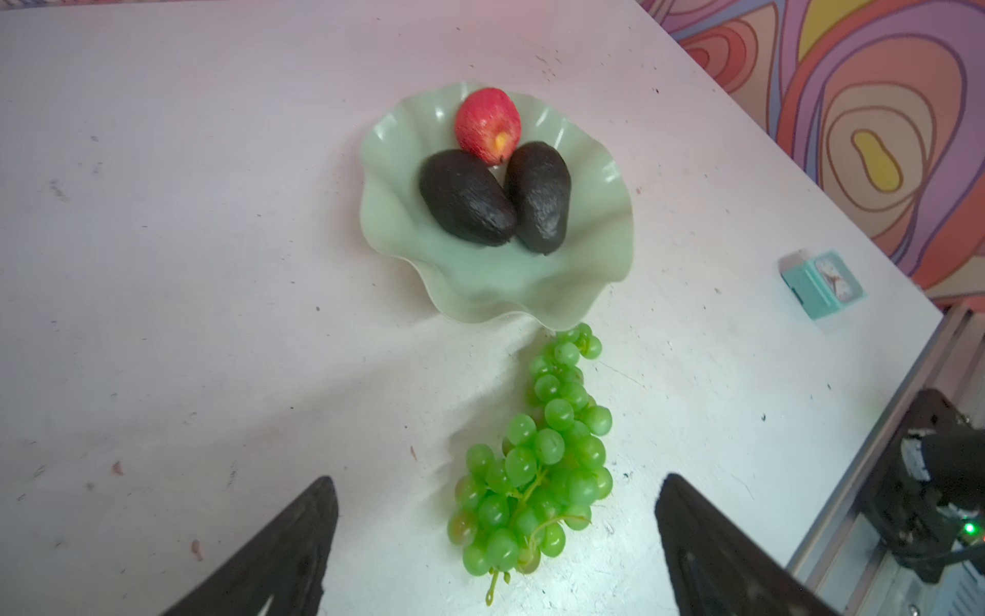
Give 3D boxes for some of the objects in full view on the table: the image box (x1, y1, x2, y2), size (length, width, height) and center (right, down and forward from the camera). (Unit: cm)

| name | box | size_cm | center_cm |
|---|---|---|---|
| green grape bunch | [447, 323, 613, 605] | [16.9, 7.6, 6.5] | [3.9, 8.2, 23.0] |

